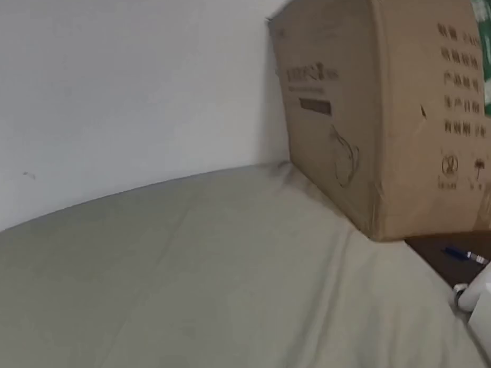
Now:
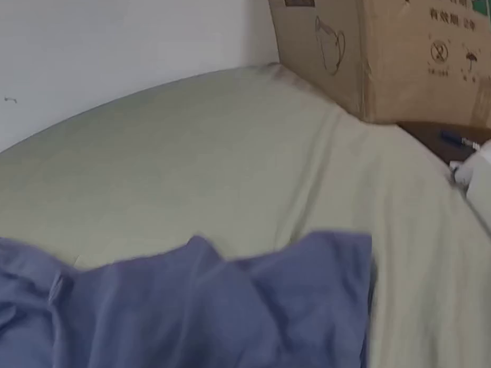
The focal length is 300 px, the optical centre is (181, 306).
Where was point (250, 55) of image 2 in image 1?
[262, 153]
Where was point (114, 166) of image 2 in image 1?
[128, 276]
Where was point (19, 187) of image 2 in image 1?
[32, 277]
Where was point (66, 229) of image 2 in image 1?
[79, 343]
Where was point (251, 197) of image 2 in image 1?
[262, 336]
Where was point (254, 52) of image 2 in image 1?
[267, 150]
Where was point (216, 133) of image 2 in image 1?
[230, 251]
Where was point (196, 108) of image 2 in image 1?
[210, 215]
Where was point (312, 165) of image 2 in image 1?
[322, 299]
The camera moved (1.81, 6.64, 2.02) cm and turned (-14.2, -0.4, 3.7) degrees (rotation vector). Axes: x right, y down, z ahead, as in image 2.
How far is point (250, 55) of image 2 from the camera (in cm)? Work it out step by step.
Same point in image 1: (262, 153)
Lens distortion: too large to triangulate
Depth by eye ≈ 73.0 cm
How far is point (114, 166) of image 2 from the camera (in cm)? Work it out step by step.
Same point in image 1: (128, 276)
Lens distortion: too large to triangulate
Depth by eye ≈ 46.7 cm
